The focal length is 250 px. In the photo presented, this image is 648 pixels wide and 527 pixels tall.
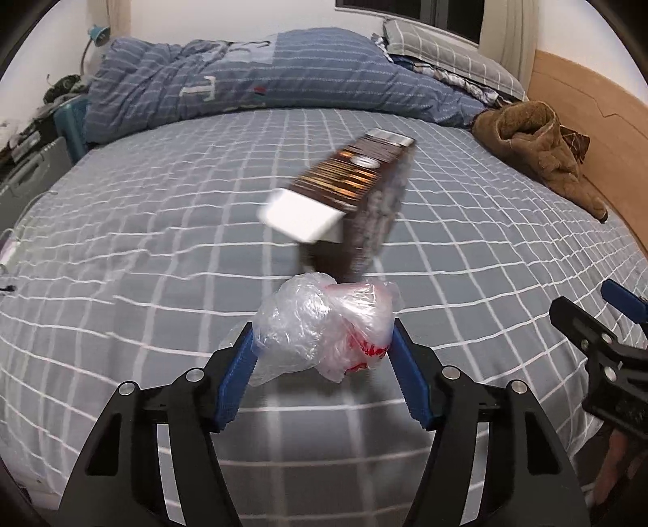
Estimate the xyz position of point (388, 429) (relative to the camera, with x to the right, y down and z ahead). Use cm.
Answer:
(4.1, 10.0, 12.5)

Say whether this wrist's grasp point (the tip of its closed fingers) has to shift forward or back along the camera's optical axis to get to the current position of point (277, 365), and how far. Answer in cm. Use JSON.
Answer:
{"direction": "back", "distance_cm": 2.9}

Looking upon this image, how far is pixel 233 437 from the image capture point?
11.7cm

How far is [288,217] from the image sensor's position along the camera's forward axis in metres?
0.122

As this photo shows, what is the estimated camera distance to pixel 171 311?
0.170m

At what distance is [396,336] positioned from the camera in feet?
0.307

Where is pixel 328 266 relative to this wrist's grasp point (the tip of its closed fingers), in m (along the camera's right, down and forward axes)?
(0.005, -0.035, 0.034)

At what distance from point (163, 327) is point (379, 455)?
0.175 metres

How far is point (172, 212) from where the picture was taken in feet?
0.858

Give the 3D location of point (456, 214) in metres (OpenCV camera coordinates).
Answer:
(0.175, -0.067, 0.286)

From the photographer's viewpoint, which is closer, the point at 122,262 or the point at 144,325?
the point at 144,325

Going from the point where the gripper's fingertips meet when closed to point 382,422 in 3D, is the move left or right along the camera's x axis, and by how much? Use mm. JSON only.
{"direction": "right", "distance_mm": 38}

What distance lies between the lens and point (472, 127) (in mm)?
649

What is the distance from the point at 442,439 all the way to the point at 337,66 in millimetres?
835

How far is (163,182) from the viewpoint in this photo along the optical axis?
0.328m

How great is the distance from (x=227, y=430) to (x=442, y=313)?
0.599ft

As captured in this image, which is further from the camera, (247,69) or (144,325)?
(247,69)

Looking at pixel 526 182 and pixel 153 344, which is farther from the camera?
pixel 526 182

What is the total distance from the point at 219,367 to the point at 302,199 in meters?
0.093

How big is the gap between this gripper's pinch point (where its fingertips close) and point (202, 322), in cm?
9.9

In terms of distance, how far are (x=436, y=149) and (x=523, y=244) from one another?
33.6 cm

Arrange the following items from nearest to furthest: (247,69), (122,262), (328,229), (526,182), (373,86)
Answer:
1. (328,229)
2. (122,262)
3. (526,182)
4. (247,69)
5. (373,86)

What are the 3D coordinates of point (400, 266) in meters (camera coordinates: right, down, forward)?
(0.072, 0.000, 0.220)

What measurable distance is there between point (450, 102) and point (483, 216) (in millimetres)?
676

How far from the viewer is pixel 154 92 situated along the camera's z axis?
0.522 metres

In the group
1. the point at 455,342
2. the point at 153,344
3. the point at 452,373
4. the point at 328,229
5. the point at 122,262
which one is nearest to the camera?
the point at 452,373

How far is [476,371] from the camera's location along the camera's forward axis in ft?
0.483
